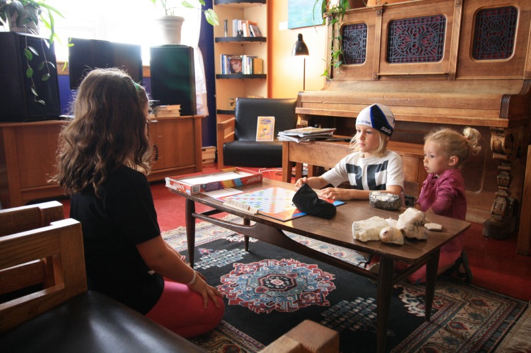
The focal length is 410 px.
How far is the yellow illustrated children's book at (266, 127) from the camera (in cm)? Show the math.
Edge pixels: (265, 116), (265, 141)
True span ≈ 24.9 cm
Span in pixels = 141 - 116 = 25 px
Distance = focal length * true span / span in pixels = 410 * 24.9 / 25 = 408.4 cm
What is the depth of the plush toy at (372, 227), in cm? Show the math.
Edge pixels: (351, 229), (389, 225)
True span ≈ 11.5 cm
Span in pixels = sqrt((389 - 351)^2 + (229 - 225)^2) = 38 px
Distance = focal length * true span / span in pixels = 410 * 11.5 / 38 = 124.1 cm
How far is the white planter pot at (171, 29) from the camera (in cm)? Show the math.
Edge pixels: (169, 15), (169, 44)
True span ≈ 28.6 cm
Span in pixels = 44 - 15 = 29 px
Distance = focal length * true span / span in pixels = 410 * 28.6 / 29 = 404.3 cm
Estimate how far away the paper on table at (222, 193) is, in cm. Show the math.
Edge pixels: (202, 193), (243, 192)
True span ≈ 18.2 cm
Span in pixels = sqrt((243 - 202)^2 + (193 - 192)^2) = 41 px
Distance = focal length * true span / span in pixels = 410 * 18.2 / 41 = 182.0 cm
